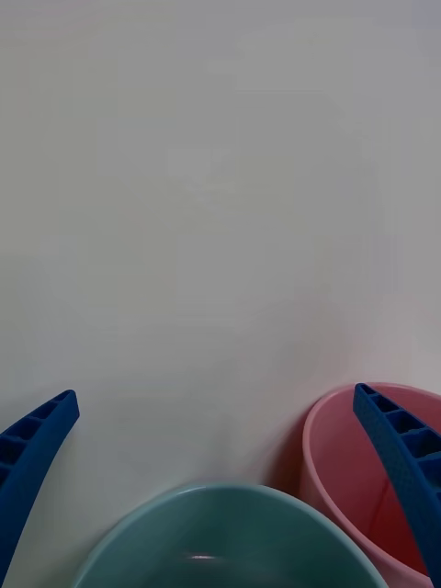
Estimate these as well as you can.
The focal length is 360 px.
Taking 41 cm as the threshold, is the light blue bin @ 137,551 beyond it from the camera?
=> no
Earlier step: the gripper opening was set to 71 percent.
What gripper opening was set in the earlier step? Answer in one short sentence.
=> The gripper opening was set to 71 percent.
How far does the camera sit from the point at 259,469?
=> about 27.1 cm
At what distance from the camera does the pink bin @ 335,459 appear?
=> about 32.0 cm
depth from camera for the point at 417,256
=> about 31.7 cm
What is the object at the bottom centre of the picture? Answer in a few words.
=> A round, open-topped teal container
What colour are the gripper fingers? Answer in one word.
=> Blue
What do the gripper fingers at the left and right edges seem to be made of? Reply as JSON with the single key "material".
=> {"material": "plastic"}
